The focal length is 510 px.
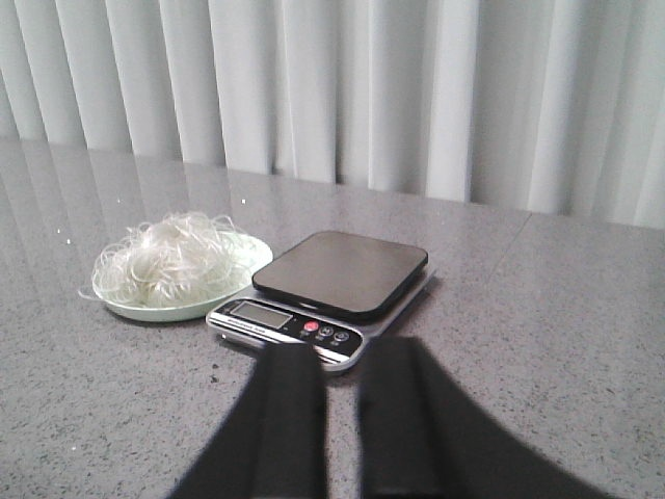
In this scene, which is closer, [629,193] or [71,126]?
[629,193]

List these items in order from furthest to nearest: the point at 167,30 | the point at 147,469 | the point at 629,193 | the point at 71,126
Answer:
the point at 71,126 > the point at 167,30 > the point at 629,193 > the point at 147,469

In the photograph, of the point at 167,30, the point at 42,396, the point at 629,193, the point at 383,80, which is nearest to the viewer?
the point at 42,396

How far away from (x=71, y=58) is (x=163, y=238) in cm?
79.7

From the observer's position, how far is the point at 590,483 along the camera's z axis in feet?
1.00

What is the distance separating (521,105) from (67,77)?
0.96 m

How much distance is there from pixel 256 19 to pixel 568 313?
2.155 feet

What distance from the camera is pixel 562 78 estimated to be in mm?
651

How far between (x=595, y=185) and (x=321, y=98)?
0.42 m

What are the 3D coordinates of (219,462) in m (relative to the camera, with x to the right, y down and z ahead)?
(-0.015, 0.031, 0.071)

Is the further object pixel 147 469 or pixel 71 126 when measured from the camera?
pixel 71 126

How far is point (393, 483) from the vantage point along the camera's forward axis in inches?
2.75

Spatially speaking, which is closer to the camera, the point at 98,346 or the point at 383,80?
the point at 98,346

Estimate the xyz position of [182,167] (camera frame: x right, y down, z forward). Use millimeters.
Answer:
(-291, -138, 1014)

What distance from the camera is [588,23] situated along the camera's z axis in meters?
0.63

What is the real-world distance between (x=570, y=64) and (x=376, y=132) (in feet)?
0.92

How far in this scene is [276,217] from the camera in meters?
0.74

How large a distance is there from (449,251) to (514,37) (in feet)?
1.00

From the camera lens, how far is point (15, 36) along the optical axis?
113.8 cm

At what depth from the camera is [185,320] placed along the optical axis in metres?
0.49

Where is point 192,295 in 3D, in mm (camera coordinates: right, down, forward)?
(-125, 53, 470)

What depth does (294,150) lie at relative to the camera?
2.918ft

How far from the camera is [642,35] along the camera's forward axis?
60.8 centimetres
